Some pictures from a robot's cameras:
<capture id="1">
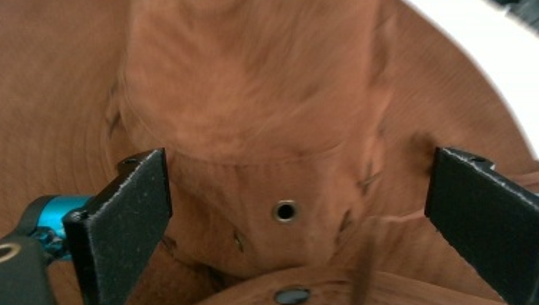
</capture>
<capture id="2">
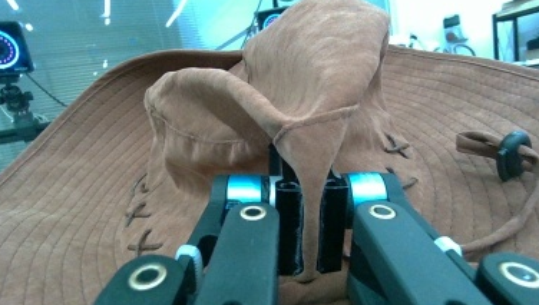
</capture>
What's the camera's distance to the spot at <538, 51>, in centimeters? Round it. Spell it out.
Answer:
two hundred fifty-two centimetres
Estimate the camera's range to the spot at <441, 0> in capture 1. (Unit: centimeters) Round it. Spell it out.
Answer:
thirty-seven centimetres
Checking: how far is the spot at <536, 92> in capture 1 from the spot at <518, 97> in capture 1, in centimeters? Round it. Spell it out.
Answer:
three centimetres
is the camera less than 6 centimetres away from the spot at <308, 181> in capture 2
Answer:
no
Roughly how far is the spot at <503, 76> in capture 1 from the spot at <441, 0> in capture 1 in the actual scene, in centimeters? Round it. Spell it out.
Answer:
thirteen centimetres
